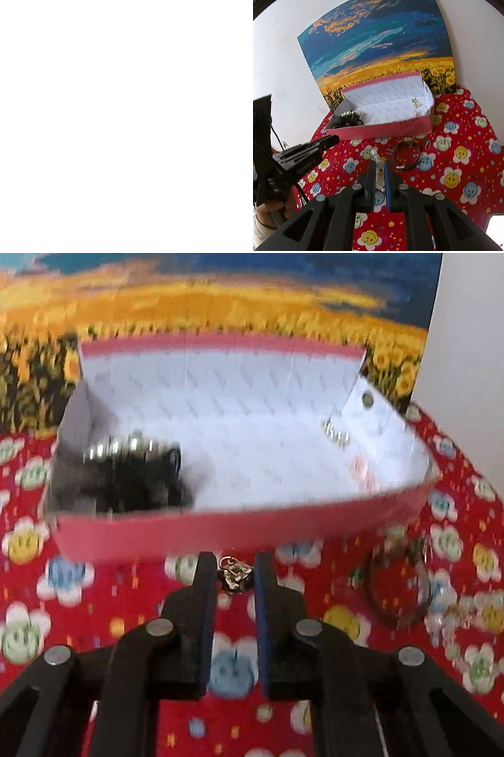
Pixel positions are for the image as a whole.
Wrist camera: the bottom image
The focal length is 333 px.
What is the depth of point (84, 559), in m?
0.194
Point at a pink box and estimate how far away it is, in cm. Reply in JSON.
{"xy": [239, 541], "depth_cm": 20.6}
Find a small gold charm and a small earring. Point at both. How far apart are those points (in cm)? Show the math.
Small gold charm: at (236, 576), depth ~ 12.4 cm
Small earring: at (336, 435), depth ~ 32.1 cm
Difference across the image ~ 13.2 cm
Depth difference = 32.1 - 12.4 = 19.7 cm
Straight-line distance = sqrt(difference across the image**2 + depth difference**2) = sqrt(13.2**2 + 19.7**2) = 23.7 cm
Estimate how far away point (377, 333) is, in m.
0.312
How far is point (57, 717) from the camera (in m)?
0.047
